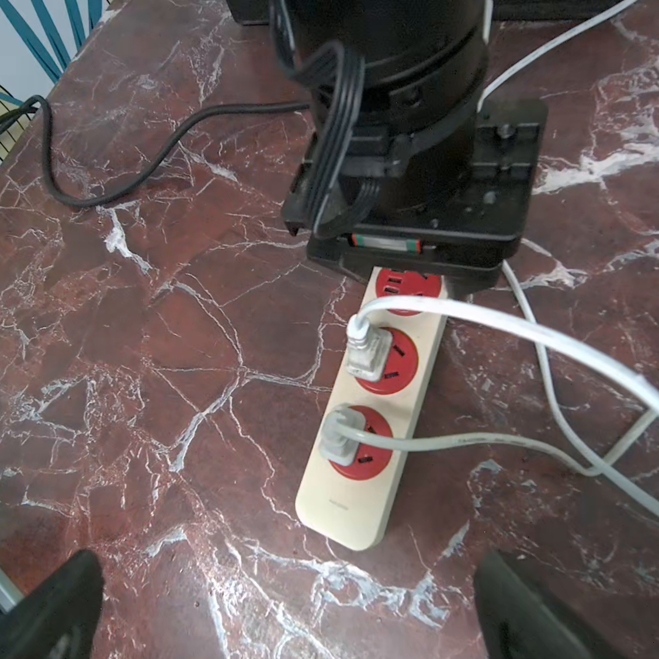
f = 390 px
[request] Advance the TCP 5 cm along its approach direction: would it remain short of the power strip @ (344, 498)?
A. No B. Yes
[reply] B
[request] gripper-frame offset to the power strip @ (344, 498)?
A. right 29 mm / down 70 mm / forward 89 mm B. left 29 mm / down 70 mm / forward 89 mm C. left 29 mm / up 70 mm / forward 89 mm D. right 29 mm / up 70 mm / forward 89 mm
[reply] A
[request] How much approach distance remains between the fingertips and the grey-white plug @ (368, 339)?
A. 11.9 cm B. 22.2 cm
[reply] A
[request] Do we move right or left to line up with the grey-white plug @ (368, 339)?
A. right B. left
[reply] A
